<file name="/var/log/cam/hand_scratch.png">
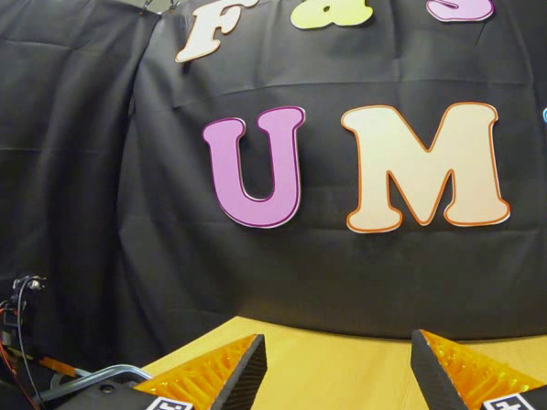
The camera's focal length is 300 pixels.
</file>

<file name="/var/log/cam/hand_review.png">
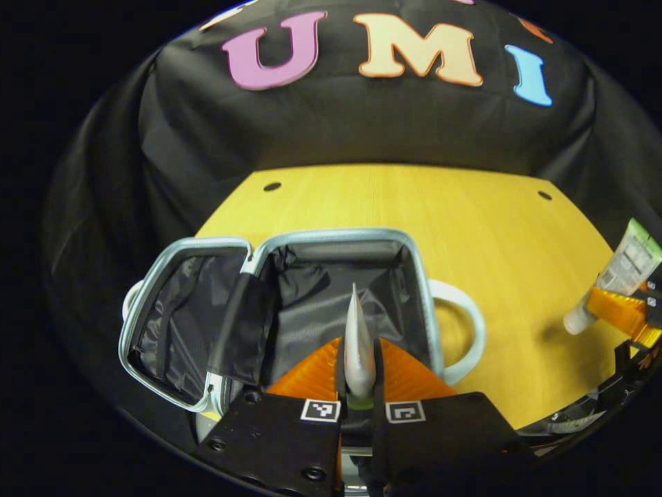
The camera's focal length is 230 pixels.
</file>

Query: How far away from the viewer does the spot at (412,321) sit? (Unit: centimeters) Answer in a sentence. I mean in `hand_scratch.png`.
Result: The spot at (412,321) has a depth from the camera of 58.7 cm.
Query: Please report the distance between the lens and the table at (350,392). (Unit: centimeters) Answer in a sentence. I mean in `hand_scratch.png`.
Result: The camera is separated from the table at (350,392) by 44.4 cm.
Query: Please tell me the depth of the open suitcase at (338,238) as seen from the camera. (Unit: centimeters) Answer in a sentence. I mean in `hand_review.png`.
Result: Looking through the camera, the open suitcase at (338,238) is about 31.1 cm away.
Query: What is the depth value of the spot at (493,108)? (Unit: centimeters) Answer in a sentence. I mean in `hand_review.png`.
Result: The camera depth at the spot at (493,108) is 36.2 cm.
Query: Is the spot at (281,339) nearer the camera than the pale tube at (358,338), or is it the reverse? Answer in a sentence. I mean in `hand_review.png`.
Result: Of the spot at (281,339) and the pale tube at (358,338), the one in front from the camera's view is the pale tube at (358,338).
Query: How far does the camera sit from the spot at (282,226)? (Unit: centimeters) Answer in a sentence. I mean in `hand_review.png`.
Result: The spot at (282,226) is at a depth of 46.9 cm.
